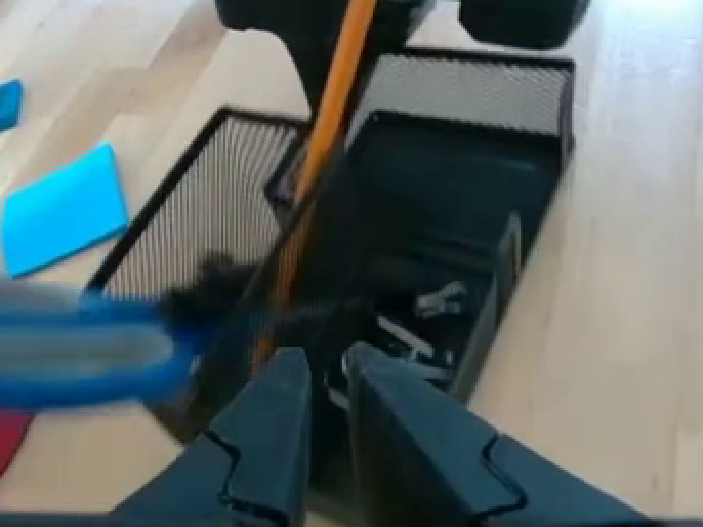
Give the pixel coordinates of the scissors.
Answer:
(48,339)

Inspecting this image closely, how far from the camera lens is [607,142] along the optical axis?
0.341m

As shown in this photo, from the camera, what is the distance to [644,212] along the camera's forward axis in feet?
1.028

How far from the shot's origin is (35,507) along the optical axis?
27.1cm

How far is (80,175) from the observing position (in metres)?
0.392

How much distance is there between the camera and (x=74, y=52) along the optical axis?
495 mm

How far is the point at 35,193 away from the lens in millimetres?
391

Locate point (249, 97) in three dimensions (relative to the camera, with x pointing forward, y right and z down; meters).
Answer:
(0.418, -0.066, -0.106)

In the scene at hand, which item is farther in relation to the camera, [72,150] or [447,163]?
[72,150]

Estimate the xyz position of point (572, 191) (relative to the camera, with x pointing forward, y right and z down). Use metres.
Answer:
(0.326, 0.100, -0.033)

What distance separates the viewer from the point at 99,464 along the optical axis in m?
0.280

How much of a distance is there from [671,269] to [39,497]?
285mm

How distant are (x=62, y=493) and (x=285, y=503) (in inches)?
10.14

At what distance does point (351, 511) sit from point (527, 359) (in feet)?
0.306

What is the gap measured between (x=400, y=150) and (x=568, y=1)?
95mm

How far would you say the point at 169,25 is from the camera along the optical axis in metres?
0.490

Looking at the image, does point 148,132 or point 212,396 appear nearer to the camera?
point 212,396

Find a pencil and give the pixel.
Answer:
(337,83)

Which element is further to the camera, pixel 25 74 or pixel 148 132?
pixel 25 74
